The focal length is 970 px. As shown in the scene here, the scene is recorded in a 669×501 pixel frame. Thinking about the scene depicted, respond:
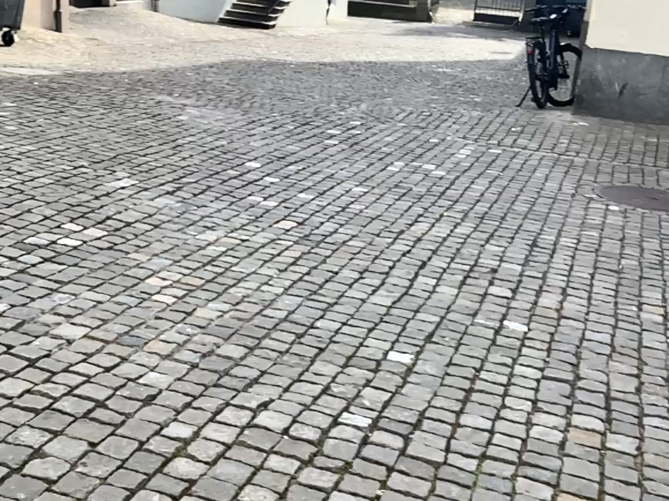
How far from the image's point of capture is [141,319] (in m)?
3.65

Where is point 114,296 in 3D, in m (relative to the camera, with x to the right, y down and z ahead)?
(-0.88, 0.18, 3.85)

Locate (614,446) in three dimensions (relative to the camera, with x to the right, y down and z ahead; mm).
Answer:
(886, 622, 3112)

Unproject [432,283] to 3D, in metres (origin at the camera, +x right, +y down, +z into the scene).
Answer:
(0.45, 0.15, 4.52)

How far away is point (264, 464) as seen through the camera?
106 inches

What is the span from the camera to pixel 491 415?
3214 millimetres

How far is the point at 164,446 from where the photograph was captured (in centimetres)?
273

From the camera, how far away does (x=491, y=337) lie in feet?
12.9

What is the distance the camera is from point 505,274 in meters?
4.79

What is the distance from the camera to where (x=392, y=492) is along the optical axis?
2654 millimetres

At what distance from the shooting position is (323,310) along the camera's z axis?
4.00 meters

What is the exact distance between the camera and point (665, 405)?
3.49 metres
